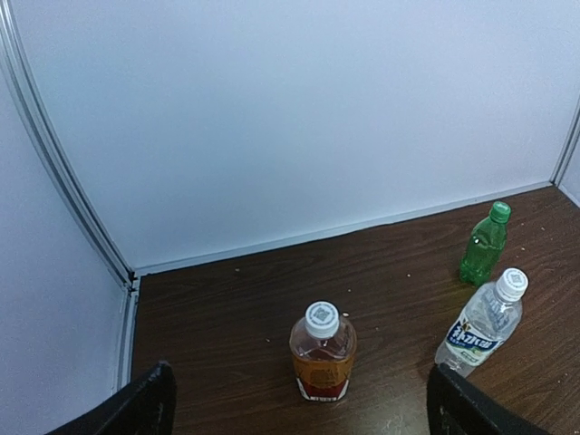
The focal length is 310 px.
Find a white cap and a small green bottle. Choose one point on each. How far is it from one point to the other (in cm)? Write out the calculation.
White cap: at (323, 321), depth ≈ 26.1 cm
Small green bottle: at (486, 245), depth ≈ 41.3 cm
Gap in the image plane ≈ 27.6 cm
Depth gap = 41.3 - 26.1 = 15.2 cm
Straight-line distance = √(gap in the image plane² + depth gap²) = √(27.6² + 15.2²) = 31.5 cm
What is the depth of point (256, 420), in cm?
35.0
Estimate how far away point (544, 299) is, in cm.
42.8
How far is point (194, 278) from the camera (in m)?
0.543
